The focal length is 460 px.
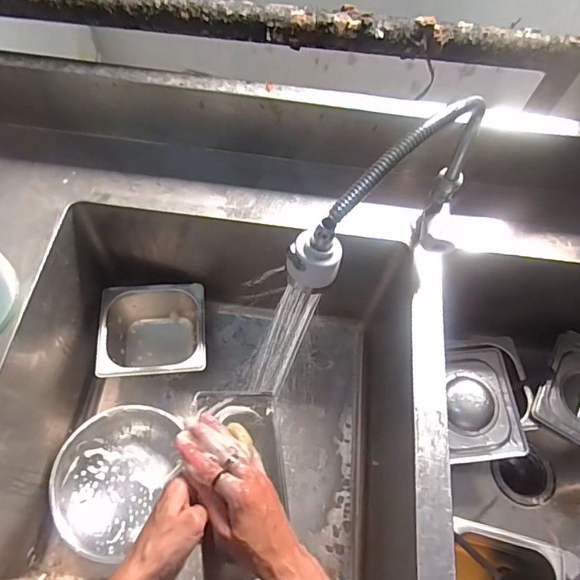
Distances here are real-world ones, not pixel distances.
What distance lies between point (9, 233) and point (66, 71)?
0.231 m

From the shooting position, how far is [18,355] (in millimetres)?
590

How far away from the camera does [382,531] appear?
0.723 metres

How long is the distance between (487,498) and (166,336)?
648 mm

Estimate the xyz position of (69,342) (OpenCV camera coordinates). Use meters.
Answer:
(-0.352, 0.085, 0.740)

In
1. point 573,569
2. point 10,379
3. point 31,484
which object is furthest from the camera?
point 573,569

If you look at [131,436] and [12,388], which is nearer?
[12,388]

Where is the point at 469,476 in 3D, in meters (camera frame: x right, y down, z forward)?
(0.322, 0.335, 0.828)

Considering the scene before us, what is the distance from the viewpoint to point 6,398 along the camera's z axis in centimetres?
56.9

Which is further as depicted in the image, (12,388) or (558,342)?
(558,342)

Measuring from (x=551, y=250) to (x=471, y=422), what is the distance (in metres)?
0.299

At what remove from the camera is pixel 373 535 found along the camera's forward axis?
72.8cm

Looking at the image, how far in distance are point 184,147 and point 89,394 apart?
1.502ft

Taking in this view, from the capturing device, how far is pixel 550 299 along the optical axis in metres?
0.827

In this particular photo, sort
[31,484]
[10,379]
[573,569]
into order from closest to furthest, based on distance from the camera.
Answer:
[10,379]
[31,484]
[573,569]

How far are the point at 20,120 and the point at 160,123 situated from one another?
0.233m

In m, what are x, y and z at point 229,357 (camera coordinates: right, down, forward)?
(-0.115, 0.130, 0.884)

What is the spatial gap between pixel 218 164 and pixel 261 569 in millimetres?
552

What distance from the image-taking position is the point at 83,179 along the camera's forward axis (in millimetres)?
684

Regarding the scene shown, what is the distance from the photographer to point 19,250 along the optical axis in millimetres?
621

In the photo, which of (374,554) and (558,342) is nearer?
(374,554)

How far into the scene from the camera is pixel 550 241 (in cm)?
72.5

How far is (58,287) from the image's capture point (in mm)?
664
